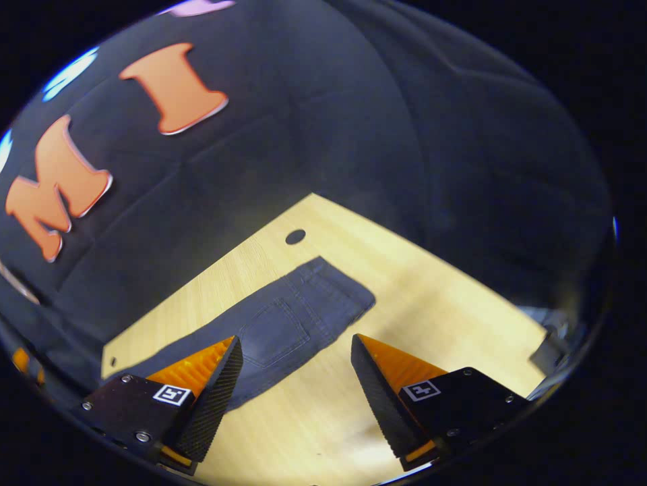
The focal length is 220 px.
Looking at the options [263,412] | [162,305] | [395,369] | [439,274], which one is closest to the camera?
[395,369]

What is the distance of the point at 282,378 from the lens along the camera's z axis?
25.1cm

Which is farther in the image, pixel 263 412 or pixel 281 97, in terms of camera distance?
pixel 281 97

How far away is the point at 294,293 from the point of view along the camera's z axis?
36.4 cm

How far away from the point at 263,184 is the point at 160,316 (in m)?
0.552

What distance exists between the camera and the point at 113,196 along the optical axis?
0.966ft

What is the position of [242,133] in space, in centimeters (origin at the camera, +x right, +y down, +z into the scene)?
(-17.3, -28.9, 41.1)

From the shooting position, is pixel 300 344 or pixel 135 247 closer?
pixel 300 344

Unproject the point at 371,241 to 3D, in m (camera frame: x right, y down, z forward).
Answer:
(0.096, -0.003, 0.420)

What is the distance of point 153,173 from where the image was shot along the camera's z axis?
33.5 cm

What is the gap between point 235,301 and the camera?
42.9 centimetres

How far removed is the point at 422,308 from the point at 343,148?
21.64 inches

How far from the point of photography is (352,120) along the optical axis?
553 millimetres

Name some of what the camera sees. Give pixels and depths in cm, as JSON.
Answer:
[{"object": "back pocket", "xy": [279, 335], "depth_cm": 31.3}]

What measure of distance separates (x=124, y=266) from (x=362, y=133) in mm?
821

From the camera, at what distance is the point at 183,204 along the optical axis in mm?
426

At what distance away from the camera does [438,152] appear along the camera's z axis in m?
0.457

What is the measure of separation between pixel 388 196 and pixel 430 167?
0.201 m
